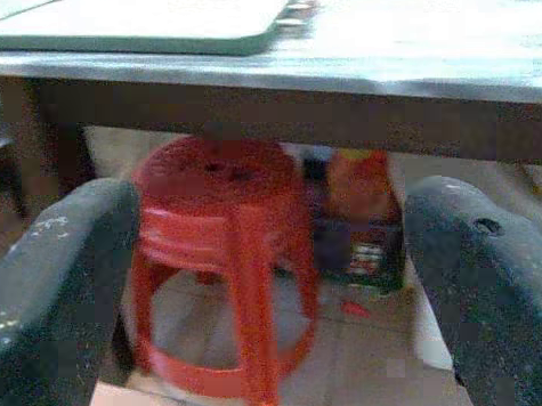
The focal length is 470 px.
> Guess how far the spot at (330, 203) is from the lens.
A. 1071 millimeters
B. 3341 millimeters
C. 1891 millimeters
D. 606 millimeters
A
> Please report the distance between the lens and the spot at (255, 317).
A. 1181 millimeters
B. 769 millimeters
B
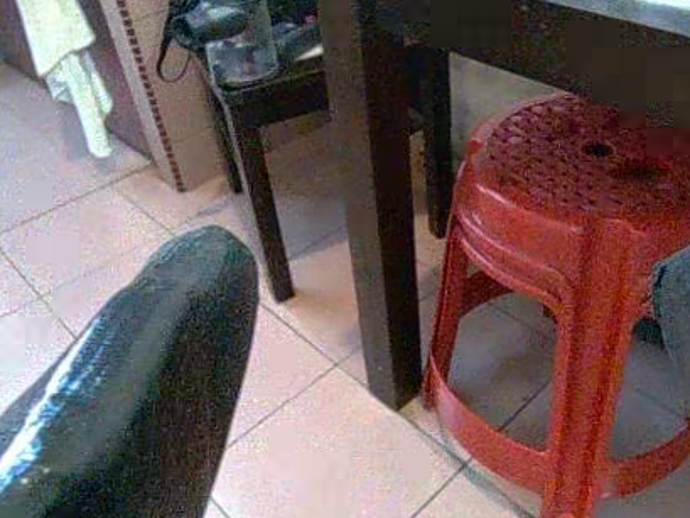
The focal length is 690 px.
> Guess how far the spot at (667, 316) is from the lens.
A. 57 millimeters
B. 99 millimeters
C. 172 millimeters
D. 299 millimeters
B
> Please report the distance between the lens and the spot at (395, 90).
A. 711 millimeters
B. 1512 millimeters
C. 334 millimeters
A
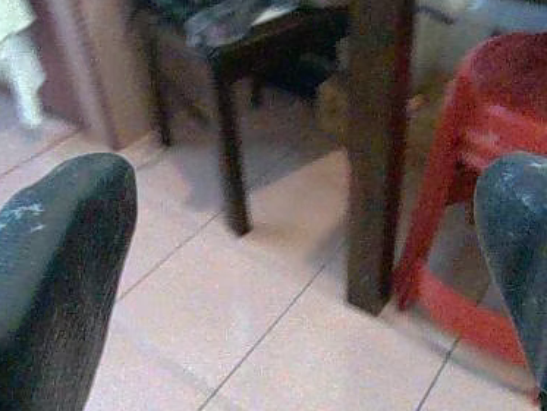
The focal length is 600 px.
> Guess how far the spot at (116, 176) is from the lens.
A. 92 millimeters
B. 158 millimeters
A
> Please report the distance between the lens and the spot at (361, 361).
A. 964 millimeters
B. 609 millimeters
A
